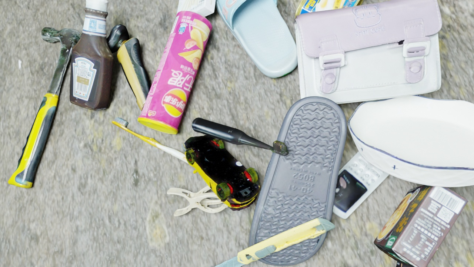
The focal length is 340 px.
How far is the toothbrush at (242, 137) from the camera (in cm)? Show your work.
Edge pixels: (191, 123), (288, 152)
Actual size parallel to the image plane ≈ 15.5 cm
Size in the image = √((288 − 191)² + (152 − 123)²) = 101 px
Depth = focal length × actual size / size in the image = 340 × 15.5 / 101 = 52.2 cm
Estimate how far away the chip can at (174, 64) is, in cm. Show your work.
Edge pixels: (195, 13), (156, 130)
Actual size parallel to the image plane ≈ 22.0 cm
Size in the image = √((195 − 156)² + (130 − 13)²) = 123 px
Depth = focal length × actual size / size in the image = 340 × 22.0 / 123 = 60.8 cm
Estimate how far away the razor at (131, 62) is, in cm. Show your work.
Edge pixels: (112, 28), (146, 98)
Actual size parallel to the image plane ≈ 14.5 cm
Size in the image = √((146 − 112)² + (98 − 28)²) = 78 px
Depth = focal length × actual size / size in the image = 340 × 14.5 / 78 = 63.2 cm
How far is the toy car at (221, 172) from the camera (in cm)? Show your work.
Edge pixels: (186, 139), (255, 200)
Actual size parallel to the image plane ≈ 14.7 cm
Size in the image = √((255 − 186)² + (200 − 139)²) = 92 px
Depth = focal length × actual size / size in the image = 340 × 14.7 / 92 = 54.3 cm
